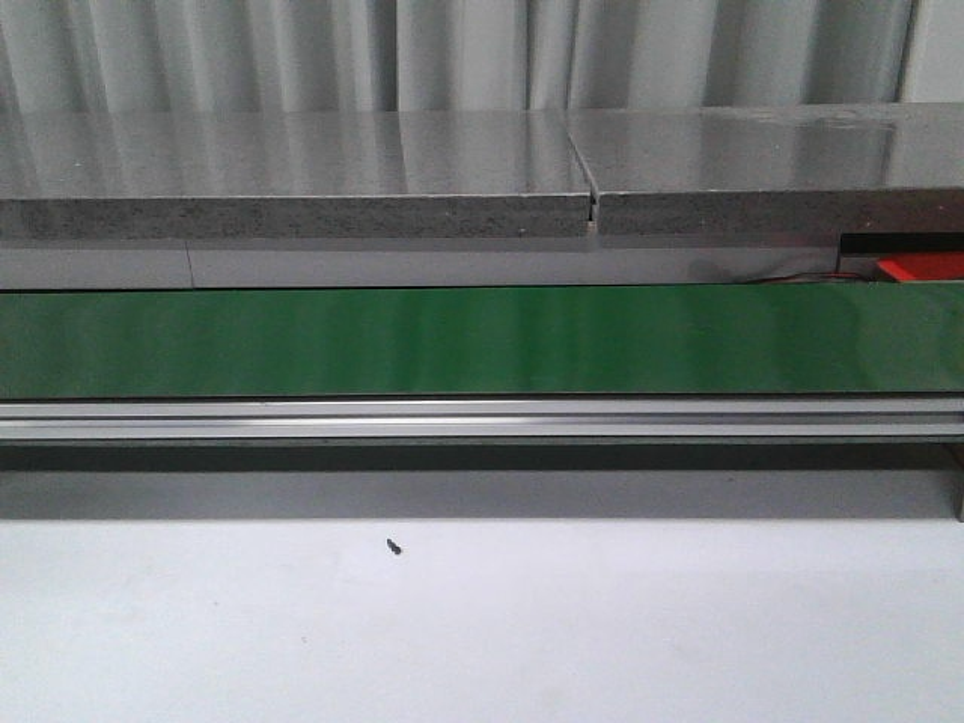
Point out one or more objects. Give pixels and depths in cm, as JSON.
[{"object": "red plate", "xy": [921, 265], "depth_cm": 65.7}, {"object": "grey rear conveyor panel", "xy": [298, 262], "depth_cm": 68.9}, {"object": "grey pleated curtain", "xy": [57, 56], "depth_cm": 127.3}, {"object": "green conveyor belt", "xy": [833, 338], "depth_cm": 40.6}, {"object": "aluminium conveyor side rail", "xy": [848, 414], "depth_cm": 36.2}]
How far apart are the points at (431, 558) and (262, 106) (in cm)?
118.0
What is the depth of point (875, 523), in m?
0.371
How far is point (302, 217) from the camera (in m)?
0.652
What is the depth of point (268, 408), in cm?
37.1
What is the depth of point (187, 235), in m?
0.677
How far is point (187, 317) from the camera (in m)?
0.458
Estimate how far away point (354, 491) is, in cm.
40.4
